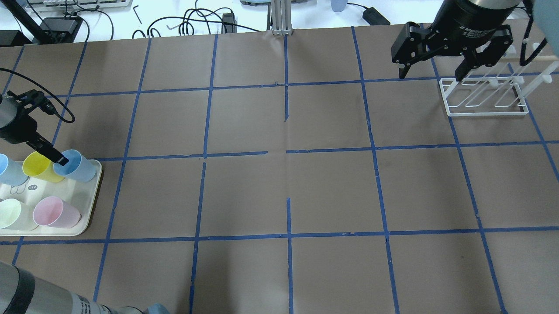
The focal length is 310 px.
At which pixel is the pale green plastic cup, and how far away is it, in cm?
(15, 214), 79.6 cm
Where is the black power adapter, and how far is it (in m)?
(370, 15), 1.168 m
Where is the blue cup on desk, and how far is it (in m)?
(337, 5), 1.184 m
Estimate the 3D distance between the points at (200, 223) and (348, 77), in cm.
63.5
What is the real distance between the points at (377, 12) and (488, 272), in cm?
94.7
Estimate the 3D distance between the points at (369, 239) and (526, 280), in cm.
36.8
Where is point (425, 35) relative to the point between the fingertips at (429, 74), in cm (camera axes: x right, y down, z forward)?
-4.8, -3.1, -8.5
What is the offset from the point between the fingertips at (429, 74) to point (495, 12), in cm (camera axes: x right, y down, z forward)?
-0.4, -2.7, -16.0
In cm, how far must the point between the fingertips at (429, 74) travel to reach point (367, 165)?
38.3
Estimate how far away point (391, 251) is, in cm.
75.6
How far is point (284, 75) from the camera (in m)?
1.00
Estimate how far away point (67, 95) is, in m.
1.01
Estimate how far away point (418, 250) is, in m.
0.75
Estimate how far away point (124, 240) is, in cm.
80.3
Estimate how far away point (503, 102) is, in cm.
90.0
